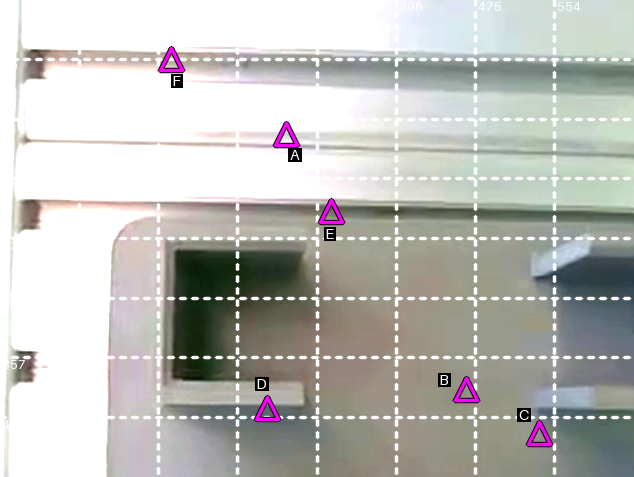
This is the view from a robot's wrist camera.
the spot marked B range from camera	9 inches
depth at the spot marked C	9 inches
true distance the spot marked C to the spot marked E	3 inches
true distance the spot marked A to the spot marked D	3 inches
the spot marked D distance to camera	9 inches
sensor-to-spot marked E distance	10 inches
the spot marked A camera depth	10 inches
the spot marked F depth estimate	10 inches
